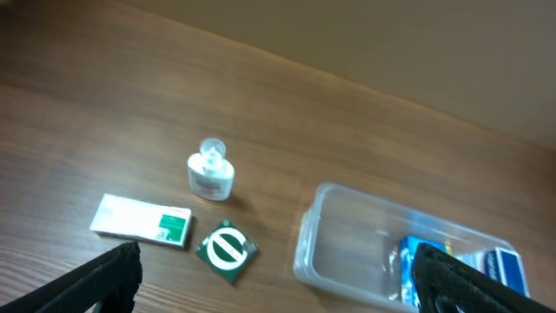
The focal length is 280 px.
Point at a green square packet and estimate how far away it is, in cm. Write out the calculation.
Pixel: (226, 251)
Edge pixels: (208, 234), (246, 266)
Span in pixels = √((246 - 208)² + (266 - 234)²) = 50 px
Actual span ≈ 6.9 cm
Depth = focal length · actual span / span in pixels = 280 · 6.9 / 50 = 38.6 cm
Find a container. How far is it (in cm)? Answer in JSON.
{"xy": [347, 253], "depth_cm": 45.6}
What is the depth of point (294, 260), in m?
0.43
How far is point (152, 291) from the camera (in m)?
0.37
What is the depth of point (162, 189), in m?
0.44
